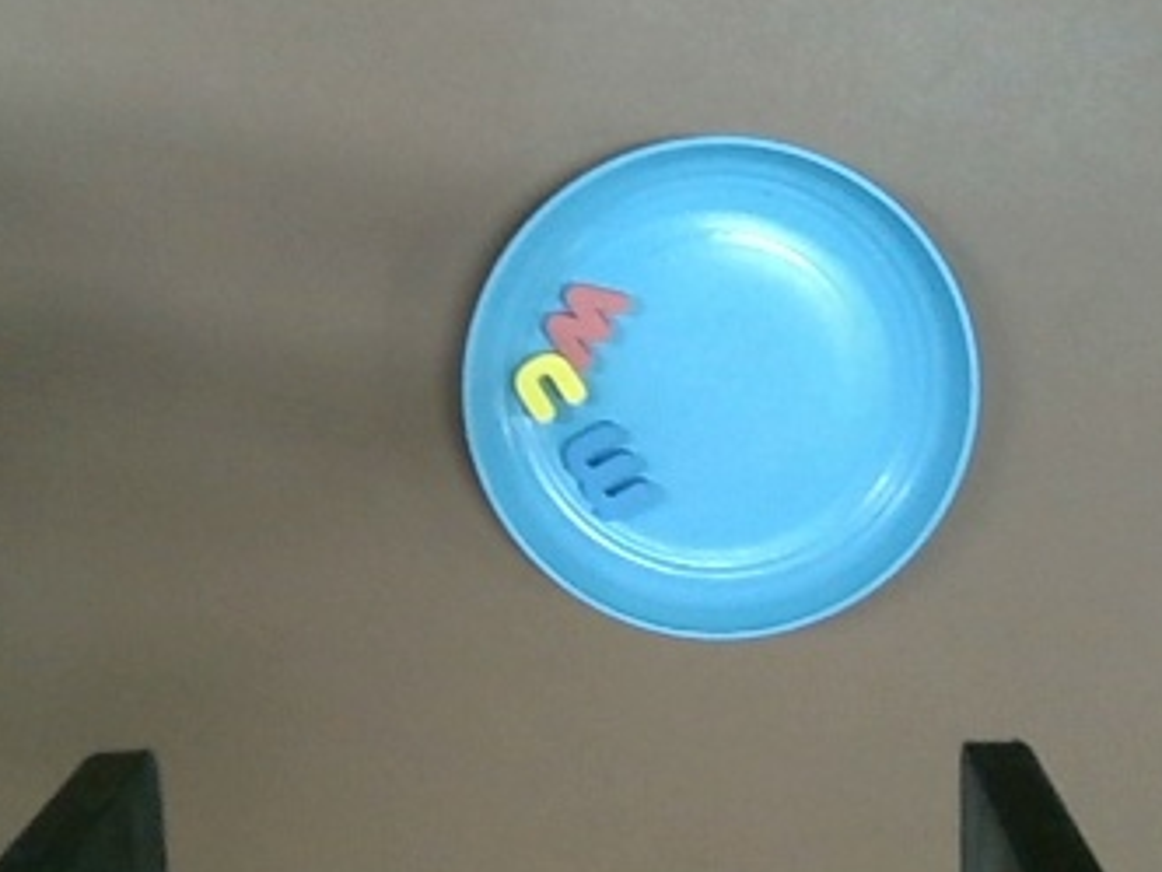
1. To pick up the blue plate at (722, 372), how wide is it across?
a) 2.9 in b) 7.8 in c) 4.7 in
b
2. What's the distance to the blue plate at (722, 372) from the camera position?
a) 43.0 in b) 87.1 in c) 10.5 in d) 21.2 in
d
